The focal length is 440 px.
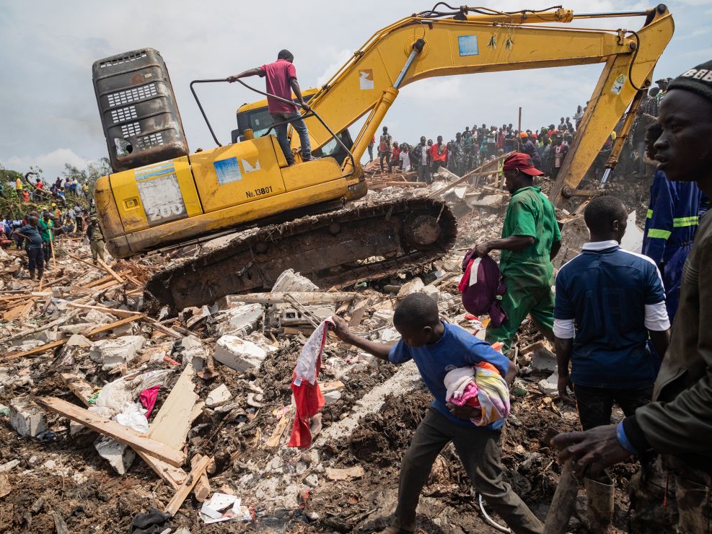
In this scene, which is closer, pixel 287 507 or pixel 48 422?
pixel 287 507

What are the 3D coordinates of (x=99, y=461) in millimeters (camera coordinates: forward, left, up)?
(4061, 2375, -1797)

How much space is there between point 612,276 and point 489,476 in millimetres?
1265

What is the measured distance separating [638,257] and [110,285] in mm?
10611

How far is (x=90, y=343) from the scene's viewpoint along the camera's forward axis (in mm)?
6172

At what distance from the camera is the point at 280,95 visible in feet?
20.1

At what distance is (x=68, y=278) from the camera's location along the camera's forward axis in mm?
12619

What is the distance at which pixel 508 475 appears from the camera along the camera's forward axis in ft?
10.2

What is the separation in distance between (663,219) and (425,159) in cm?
1659

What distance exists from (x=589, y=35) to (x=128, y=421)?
8.20 metres

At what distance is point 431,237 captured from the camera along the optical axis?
7.59 meters

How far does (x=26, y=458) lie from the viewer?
414cm

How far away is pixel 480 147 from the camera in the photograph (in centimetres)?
2039

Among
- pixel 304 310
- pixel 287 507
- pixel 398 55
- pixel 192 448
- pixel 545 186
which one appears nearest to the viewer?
pixel 287 507

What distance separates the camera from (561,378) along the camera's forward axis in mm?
2840

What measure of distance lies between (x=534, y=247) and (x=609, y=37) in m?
5.36

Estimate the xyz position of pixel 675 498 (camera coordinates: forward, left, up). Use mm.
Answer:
(1484, -1069, -773)

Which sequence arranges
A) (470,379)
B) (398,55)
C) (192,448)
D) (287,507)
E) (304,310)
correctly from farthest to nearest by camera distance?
(398,55) > (304,310) > (192,448) > (287,507) > (470,379)

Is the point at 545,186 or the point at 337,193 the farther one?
the point at 545,186

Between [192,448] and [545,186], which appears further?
[545,186]

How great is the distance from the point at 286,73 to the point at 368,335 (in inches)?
145

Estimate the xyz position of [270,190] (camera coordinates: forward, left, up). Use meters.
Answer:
(6.55, 1.28, 1.15)

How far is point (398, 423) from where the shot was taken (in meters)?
3.67
